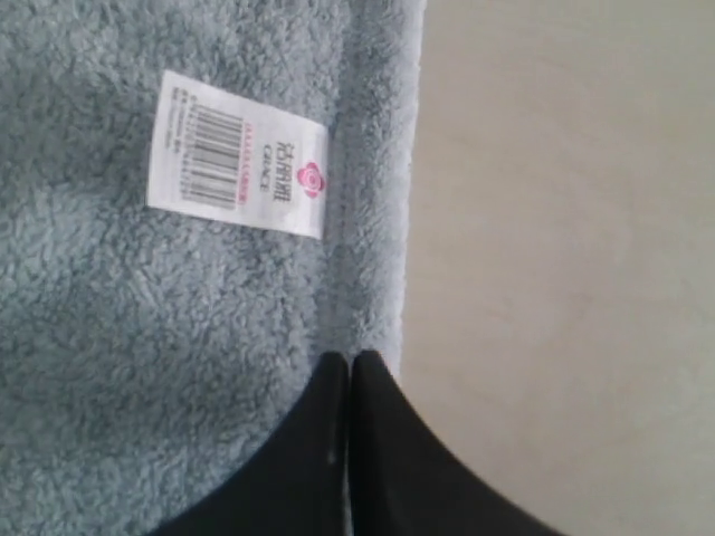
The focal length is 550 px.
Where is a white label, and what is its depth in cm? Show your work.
Position in the image: (239, 161)
Endpoints: (153, 138), (324, 170)
Apparent size = √((324 - 153)² + (170 - 138)²) = 174 px
Physical size ≈ 4.3 cm
Distance from the camera = focal length × physical size / apparent size = 550 × 4.3 / 174 = 13.6 cm
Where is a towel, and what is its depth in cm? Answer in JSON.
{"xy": [164, 334], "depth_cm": 13.1}
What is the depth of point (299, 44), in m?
0.145
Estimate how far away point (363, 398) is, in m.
0.095
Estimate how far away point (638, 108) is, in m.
0.164
